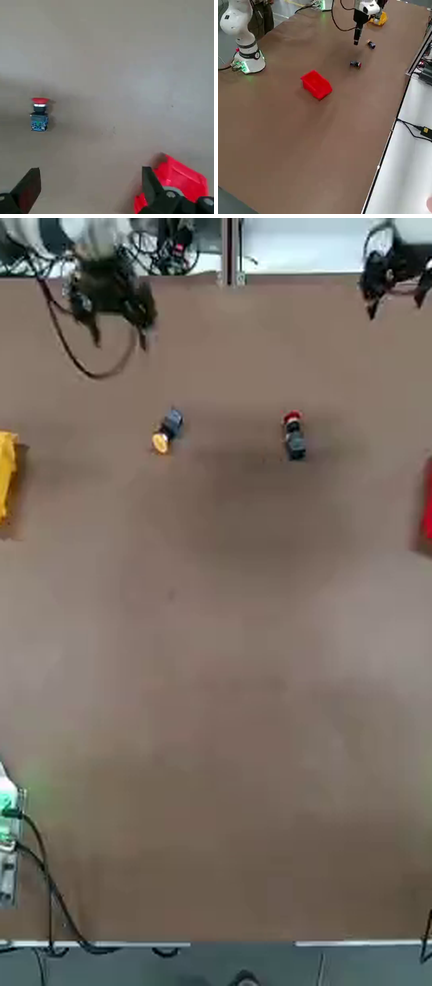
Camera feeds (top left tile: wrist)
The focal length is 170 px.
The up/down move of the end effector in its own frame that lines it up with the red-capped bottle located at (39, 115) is 8 millimeters up.
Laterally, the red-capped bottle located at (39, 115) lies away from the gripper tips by 140 millimeters to the left.
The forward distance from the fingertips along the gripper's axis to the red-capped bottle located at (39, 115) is 253 millimeters.
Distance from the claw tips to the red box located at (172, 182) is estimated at 333 millimeters.
